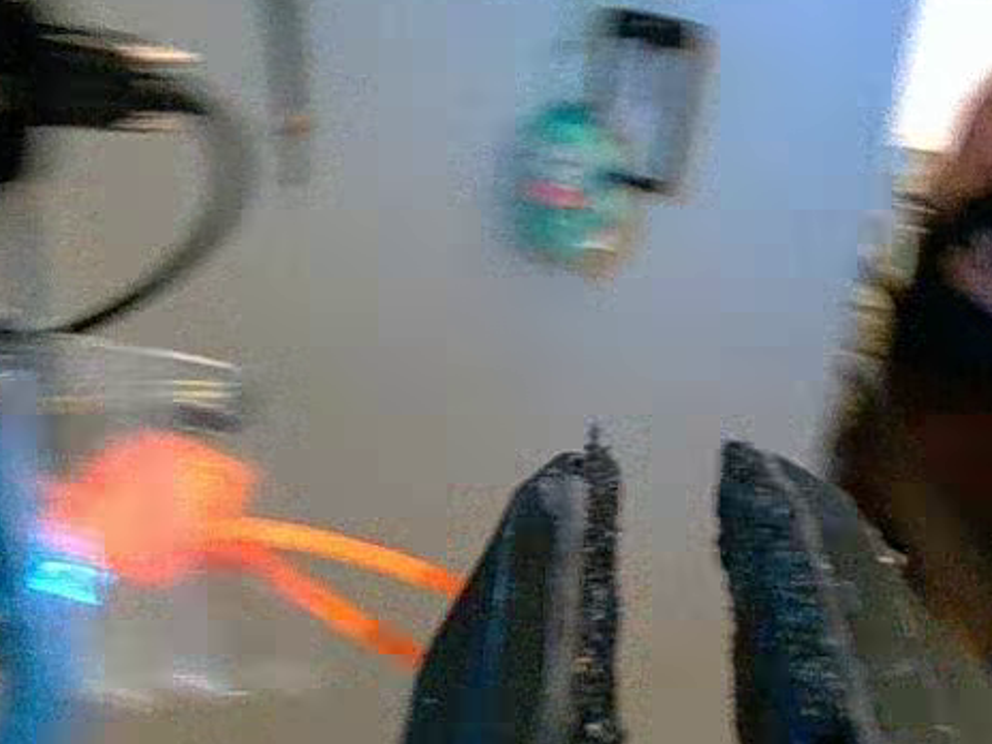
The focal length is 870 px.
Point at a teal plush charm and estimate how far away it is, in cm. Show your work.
Pixel: (571, 199)
Edge pixels: (570, 265), (583, 103)
Size in the image = sqrt((583 - 570)^2 + (265 - 103)^2) = 163 px
True size ≈ 10.0 cm
Depth = focal length * true size / size in the image = 870 * 10.0 / 163 = 53.4 cm
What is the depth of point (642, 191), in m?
0.543
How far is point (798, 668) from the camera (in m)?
0.072
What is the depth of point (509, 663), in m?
0.072
